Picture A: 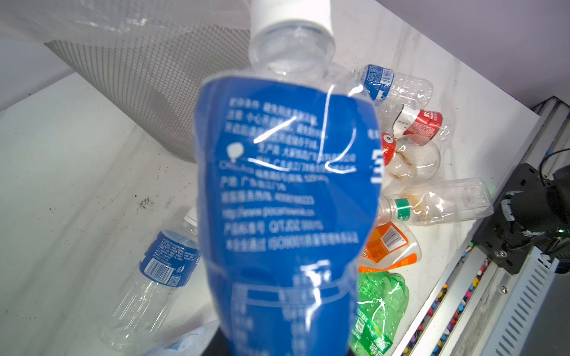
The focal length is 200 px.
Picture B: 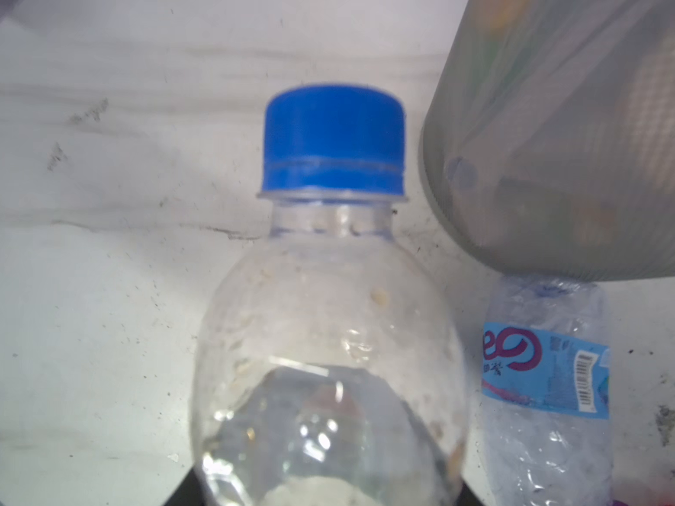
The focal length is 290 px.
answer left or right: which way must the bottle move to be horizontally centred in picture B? Left.
